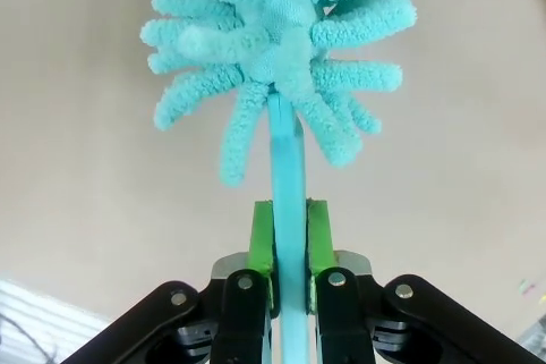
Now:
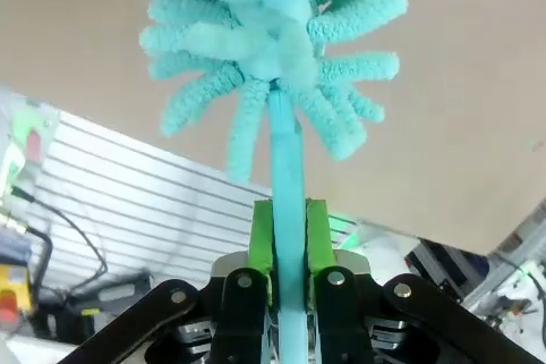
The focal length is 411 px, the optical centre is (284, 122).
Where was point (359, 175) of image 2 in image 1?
hidden
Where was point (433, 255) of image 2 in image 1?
hidden
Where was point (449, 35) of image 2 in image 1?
[440, 209]
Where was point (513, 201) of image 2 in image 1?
hidden
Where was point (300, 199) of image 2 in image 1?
moved
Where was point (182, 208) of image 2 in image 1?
hidden
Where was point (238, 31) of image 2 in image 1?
moved
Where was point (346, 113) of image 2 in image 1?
moved
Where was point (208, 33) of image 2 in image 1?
moved
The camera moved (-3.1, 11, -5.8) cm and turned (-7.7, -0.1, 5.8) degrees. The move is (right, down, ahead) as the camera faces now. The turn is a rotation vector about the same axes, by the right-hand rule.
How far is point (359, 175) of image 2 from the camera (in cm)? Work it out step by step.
Match in image 1: hidden, so can't triangulate
Depth by eye ≈ 49.6 cm
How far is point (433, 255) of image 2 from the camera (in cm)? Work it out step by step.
Match in image 1: hidden, so can't triangulate
Depth by eye ≈ 194.2 cm
